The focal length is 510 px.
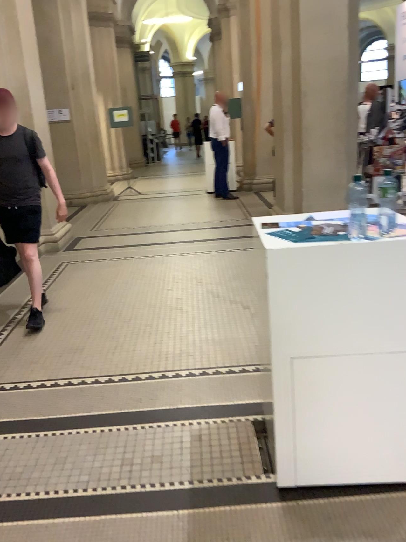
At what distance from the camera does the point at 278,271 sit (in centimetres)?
175

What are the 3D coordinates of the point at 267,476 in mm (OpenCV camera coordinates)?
(264, 845, 2114)

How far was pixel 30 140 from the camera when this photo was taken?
3.79m

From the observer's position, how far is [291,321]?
1798mm

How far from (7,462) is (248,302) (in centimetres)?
223

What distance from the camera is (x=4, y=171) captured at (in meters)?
3.78

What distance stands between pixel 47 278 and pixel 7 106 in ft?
5.79

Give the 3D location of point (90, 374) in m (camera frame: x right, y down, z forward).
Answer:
(-0.68, 0.62, 3.08)

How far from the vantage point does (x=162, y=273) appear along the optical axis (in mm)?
4907

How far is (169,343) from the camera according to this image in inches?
135

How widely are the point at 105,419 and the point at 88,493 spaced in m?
0.54

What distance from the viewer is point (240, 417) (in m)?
2.55

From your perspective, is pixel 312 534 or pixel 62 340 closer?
pixel 312 534

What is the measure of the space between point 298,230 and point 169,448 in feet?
3.84

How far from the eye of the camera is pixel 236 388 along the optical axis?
280 centimetres

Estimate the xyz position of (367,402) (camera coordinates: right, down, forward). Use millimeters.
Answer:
(601, 482, 1880)

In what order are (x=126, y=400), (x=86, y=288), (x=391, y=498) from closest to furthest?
(x=391, y=498) < (x=126, y=400) < (x=86, y=288)

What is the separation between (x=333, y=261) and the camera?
5.69 ft

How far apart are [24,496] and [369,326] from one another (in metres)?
1.54

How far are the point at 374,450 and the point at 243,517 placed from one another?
1.81 ft

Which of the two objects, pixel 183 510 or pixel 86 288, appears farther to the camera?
pixel 86 288

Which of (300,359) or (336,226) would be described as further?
(336,226)

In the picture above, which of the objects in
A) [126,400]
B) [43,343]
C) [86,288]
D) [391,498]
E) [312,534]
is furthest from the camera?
[86,288]
